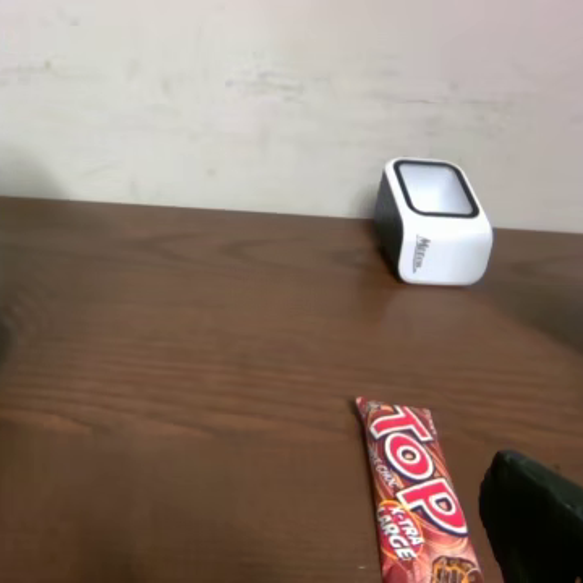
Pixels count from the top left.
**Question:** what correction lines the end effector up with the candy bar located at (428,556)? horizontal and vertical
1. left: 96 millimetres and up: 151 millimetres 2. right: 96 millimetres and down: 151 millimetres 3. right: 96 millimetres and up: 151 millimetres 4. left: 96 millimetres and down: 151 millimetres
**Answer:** 2.

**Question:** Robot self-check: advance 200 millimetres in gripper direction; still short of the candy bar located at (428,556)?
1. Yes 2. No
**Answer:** 2.

